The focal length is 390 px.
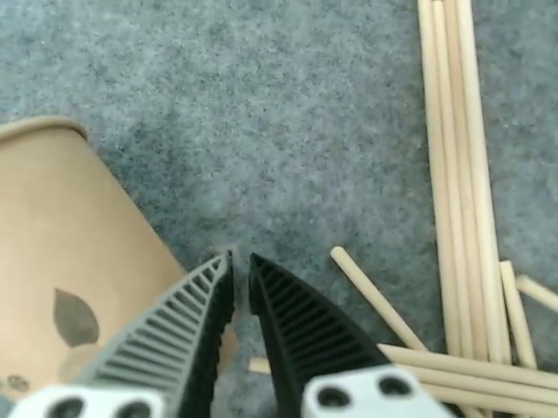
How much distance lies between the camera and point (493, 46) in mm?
172

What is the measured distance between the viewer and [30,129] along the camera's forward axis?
0.106 meters

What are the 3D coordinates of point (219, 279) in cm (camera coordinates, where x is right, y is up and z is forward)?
(-1.7, -2.1, 11.6)

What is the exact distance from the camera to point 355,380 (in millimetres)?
74

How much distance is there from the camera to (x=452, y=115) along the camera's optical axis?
0.542 ft

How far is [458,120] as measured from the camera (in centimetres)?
16.3

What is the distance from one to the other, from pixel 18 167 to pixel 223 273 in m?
0.062

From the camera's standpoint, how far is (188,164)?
160 millimetres

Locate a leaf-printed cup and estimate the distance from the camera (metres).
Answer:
(62,261), 0.102 metres

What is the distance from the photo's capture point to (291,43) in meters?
0.167

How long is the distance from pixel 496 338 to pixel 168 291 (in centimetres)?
13.0

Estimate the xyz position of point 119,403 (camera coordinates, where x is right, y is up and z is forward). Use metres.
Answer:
(-0.027, -0.033, 0.068)

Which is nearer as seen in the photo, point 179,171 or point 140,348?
point 140,348

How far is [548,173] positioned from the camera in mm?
170

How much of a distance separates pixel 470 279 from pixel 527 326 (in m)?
0.032

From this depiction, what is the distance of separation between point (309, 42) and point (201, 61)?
4.6cm

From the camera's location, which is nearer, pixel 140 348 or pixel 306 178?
pixel 140 348
